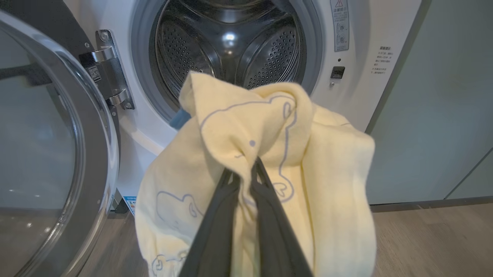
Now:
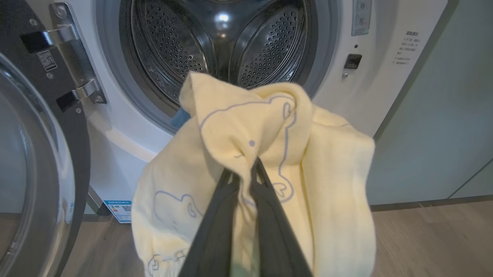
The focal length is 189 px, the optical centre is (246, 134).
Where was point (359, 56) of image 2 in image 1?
[343, 68]
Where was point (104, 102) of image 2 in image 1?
[133, 108]
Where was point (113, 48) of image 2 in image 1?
[143, 65]
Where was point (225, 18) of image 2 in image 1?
[232, 37]
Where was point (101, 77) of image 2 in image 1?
[131, 87]
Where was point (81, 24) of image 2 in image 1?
[119, 45]
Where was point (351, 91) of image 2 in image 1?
[338, 97]
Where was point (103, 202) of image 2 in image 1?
[122, 198]
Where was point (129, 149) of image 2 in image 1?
[150, 149]
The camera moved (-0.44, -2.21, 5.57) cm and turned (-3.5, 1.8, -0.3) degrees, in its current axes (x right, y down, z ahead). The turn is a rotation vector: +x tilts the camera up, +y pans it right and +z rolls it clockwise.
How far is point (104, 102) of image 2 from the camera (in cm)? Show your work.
Match in image 1: (133, 108)
Lens distortion: small
Without the rotation = (133, 108) rotated by (3.5, -1.8, 0.3) degrees = (124, 95)
Parallax in x = 124 − 104 = 20 px
Pixels from centre = 124 − 246 = -122 px
Depth = (focal length × move right − pixels from centre × move ahead) ÷ parallax = (189 × (-0.44) − (-122) × 5.57) ÷ 20 = (-83.16 − (-679.54)) ÷ 20 = 596.38 ÷ 20 = 29.8 cm
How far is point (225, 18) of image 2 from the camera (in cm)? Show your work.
Match in image 1: (232, 37)
Lens distortion: small
Without the rotation = (232, 37) rotated by (3.5, -1.8, 0.3) degrees = (226, 22)
Parallax in y = 22 − 18 = 4 px, too small to triangulate
Depth ≈ 54.9 cm
